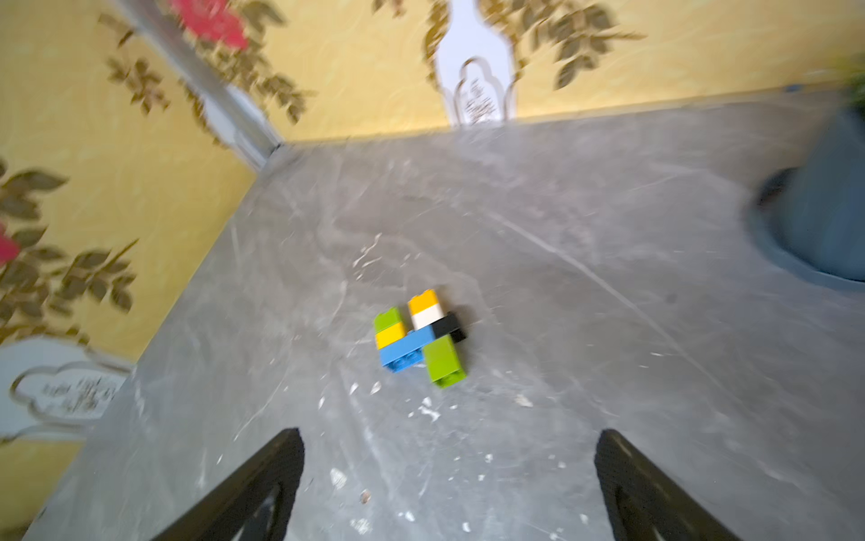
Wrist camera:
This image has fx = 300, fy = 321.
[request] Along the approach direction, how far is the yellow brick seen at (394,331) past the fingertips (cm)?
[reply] Close to 21.6 cm.
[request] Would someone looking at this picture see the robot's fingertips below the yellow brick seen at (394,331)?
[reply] Yes.
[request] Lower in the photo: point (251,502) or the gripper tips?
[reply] In the photo, point (251,502) appears lower than the gripper tips.
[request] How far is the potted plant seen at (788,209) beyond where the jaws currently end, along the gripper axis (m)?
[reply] The potted plant seen at (788,209): 0.231 m.
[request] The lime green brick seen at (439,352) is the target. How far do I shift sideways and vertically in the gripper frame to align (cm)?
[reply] Shift 0.6 cm to the left and 12.1 cm down.
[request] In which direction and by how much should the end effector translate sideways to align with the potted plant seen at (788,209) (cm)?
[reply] 33.6 cm to the right or so.
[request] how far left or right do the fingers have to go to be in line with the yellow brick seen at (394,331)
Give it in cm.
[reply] Should be 5.8 cm to the left.
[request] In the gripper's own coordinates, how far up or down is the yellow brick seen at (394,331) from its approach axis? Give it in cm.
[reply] The up/down offset of the yellow brick seen at (394,331) from the tool axis, in gripper coordinates, is 12.2 cm down.
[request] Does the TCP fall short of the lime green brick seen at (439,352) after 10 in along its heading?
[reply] No
